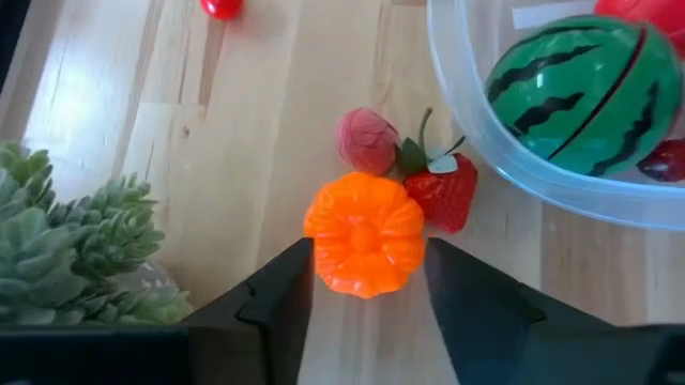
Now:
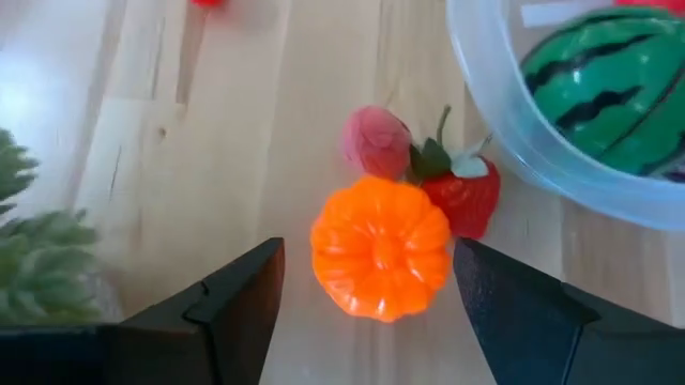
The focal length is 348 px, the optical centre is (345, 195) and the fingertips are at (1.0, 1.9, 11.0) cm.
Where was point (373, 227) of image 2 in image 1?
[351, 215]
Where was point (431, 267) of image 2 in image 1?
[401, 252]
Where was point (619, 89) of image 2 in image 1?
[563, 95]
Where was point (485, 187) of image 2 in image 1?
[458, 182]
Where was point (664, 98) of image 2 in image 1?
[604, 103]
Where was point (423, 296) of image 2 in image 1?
[394, 277]
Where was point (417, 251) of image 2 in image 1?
[390, 238]
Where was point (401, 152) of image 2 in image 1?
[385, 150]
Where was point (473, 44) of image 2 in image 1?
[447, 52]
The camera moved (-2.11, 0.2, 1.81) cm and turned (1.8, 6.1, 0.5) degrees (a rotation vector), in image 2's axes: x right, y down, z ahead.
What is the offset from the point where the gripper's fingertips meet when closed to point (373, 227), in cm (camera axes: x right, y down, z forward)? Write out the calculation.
In image 1: (351, 215)
Lens distortion: small
With the camera's turn undone = (351, 215) rotated by (-1.8, -6.1, -0.5) degrees = (314, 226)
Disparity in x = 314 − 373 = -59 px
Pixels from centre = 314 − 345 = -31 px
Depth = (focal length × move right − pixels from centre × move ahead) / disparity = (348 × (-2.11) − (-31) × 1.81) / (-59) = (-734.28 − (-56.11)) / (-59) = -678.17 / (-59) = 11.5 cm
Right of the camera = (x − centre x) × depth / focal length = (373 − 345) × 11.5 / 348 = 0.9 cm
Down from the camera = (y − centre y) × depth / focal length = (227 − 195) × 11.5 / 348 = 1.1 cm
Offset = (right, down, depth) − fingertips = (0.9, 1.1, 11.5) − (1.0, 1.9, 11.0) = (-0.1, -0.8, 0.5) cm
Would the fingertips close on that exact spot? maybe
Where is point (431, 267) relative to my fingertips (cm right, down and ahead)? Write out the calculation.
In image 1: (401, 252)
Lens distortion: small
With the camera's turn undone = (401, 252) rotated by (-1.8, -6.1, -0.5) degrees = (364, 262)
Disparity in x = 364 − 431 = -67 px
Pixels from centre = 364 − 345 = 19 px
Depth = (focal length × move right − pixels from centre × move ahead) / disparity = (348 × (-2.11) − 19 × 1.81) / (-67) = (-734.28 − 34.39) / (-67) = -768.67 / (-67) = 11.5 cm
Right of the camera = (x − centre x) × depth / focal length = (431 − 345) × 11.5 / 348 = 2.8 cm
Down from the camera = (y − centre y) × depth / focal length = (267 − 195) × 11.5 / 348 = 2.4 cm
Offset = (right, down, depth) − fingertips = (2.8, 2.4, 11.5) − (1.0, 1.9, 11.0) = (1.8, 0.5, 0.5) cm
Would the fingertips close on that exact spot? yes
